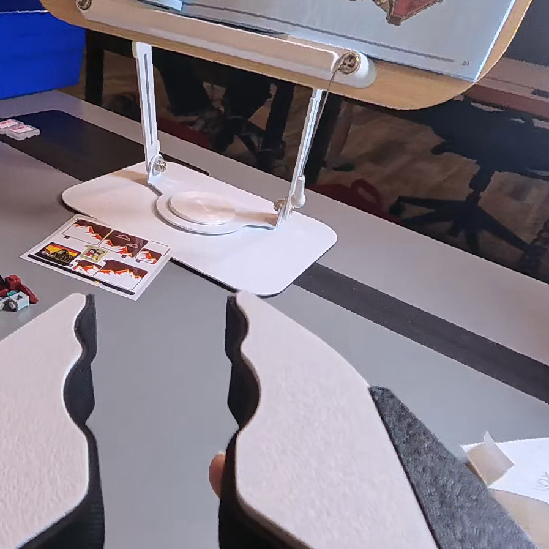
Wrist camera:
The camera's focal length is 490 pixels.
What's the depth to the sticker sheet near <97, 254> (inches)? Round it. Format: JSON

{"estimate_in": 15}

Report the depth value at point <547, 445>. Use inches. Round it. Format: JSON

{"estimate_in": 11}

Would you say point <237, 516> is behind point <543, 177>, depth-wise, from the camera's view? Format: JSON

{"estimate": false}

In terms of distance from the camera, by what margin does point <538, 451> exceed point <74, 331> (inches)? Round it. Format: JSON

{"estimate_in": 7}

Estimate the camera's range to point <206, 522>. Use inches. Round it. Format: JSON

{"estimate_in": 8}

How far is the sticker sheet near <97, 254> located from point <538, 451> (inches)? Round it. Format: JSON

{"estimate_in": 12}

